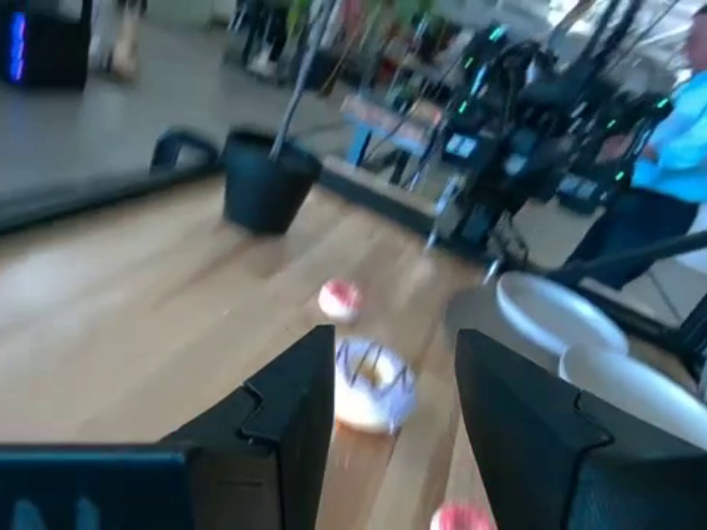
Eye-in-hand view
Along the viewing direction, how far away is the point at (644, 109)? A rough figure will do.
0.53 m from the camera.
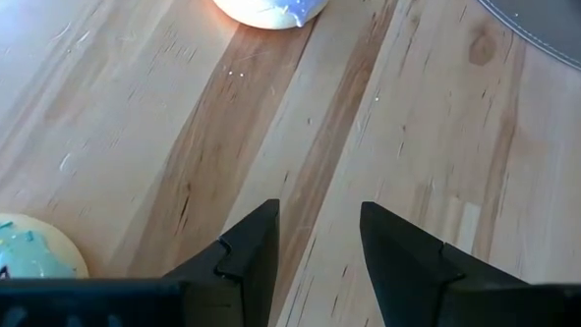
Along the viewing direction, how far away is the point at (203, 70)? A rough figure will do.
0.20 m from the camera.
